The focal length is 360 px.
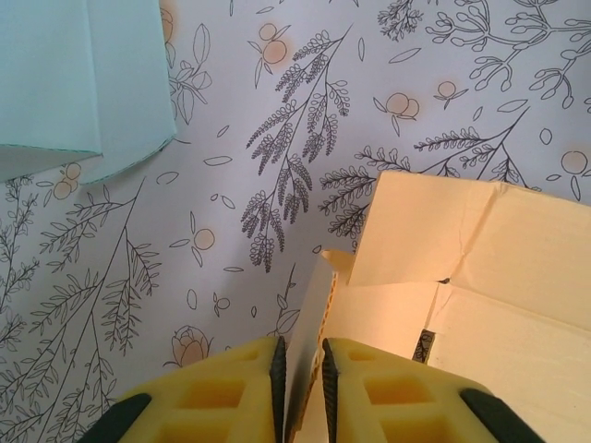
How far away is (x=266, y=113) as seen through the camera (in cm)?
15.8

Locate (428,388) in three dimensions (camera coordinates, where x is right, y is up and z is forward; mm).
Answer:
(24, -30, 65)

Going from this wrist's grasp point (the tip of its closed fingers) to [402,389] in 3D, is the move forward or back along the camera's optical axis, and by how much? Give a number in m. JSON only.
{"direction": "back", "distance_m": 0.023}

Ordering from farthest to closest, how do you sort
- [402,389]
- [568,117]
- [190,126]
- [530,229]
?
[190,126] → [568,117] → [530,229] → [402,389]

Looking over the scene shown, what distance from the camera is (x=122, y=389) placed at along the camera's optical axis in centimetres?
15.1

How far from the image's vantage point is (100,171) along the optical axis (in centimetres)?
16.8

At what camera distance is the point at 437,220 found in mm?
108

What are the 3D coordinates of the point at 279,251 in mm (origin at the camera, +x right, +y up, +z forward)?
(-8, -12, 148)

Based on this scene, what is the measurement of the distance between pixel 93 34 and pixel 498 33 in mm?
189

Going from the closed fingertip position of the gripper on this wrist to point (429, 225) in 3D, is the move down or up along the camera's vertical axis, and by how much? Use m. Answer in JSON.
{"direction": "up", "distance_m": 0.033}

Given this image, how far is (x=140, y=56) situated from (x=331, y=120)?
9.8cm

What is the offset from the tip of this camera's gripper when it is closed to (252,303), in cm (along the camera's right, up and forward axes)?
(-2.1, 0.1, 5.3)

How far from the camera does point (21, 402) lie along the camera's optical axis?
0.518 ft

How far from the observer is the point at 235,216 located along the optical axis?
0.154 meters

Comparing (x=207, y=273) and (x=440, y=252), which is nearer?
(x=440, y=252)

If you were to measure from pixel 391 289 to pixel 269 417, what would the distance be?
0.072 meters

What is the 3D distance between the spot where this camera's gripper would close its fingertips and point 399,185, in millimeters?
51

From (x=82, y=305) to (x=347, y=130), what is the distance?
5.50 inches

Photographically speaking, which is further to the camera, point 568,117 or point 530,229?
point 568,117

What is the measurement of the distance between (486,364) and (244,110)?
13.8 centimetres

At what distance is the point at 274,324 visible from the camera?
0.144m

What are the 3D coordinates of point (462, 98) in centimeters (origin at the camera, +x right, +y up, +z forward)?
(6.6, 5.0, 14.5)

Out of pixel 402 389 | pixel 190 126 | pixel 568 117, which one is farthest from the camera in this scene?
pixel 190 126

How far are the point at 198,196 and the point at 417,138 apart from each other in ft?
0.315

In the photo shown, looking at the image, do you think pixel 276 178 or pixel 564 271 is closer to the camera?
pixel 564 271

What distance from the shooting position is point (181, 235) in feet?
0.514

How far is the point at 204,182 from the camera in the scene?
158 millimetres
